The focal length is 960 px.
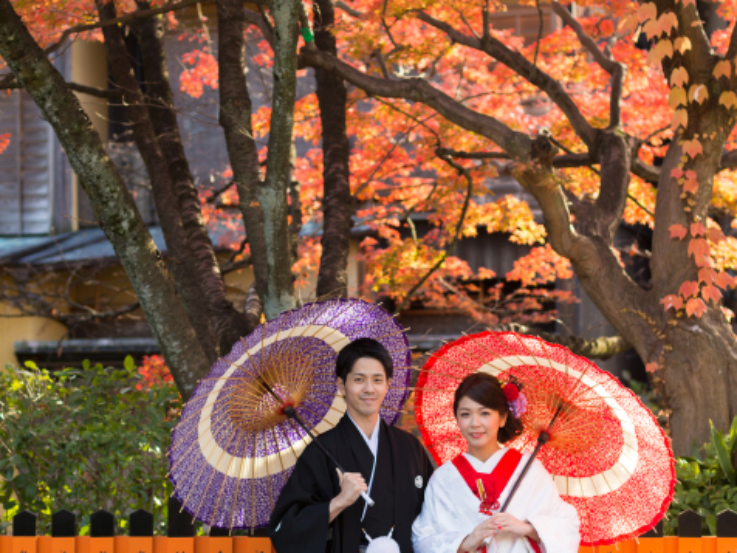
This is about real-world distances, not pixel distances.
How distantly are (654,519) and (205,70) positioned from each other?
7642 mm

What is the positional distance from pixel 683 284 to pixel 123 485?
3.38 metres

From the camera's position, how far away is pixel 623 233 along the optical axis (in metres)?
11.5

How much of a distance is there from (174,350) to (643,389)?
6.88m

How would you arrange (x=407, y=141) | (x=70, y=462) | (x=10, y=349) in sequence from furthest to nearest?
(x=10, y=349), (x=407, y=141), (x=70, y=462)

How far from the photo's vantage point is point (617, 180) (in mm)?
6057

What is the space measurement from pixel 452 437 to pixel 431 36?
481 centimetres

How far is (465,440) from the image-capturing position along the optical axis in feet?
12.1

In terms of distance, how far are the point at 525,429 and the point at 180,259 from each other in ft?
11.2

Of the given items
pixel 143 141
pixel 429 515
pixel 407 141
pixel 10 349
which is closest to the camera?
pixel 429 515

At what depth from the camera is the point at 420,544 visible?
3338 mm

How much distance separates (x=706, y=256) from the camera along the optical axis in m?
5.60

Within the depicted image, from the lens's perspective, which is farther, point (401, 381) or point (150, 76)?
point (150, 76)

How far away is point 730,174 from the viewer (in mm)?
8117

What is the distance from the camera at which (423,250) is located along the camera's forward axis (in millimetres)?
8291

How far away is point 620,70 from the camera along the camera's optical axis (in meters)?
6.49

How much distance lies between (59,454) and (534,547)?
2740 mm

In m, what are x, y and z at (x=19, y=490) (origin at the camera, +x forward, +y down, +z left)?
(5.02, 1.11, 1.80)

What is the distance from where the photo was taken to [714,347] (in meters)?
5.67

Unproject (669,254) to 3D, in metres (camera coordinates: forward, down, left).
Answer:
(5.79, -0.13, -1.85)

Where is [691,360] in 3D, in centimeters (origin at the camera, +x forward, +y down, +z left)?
(567, 50, -195)

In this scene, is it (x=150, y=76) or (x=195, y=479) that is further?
(x=150, y=76)

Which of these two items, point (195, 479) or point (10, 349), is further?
point (10, 349)
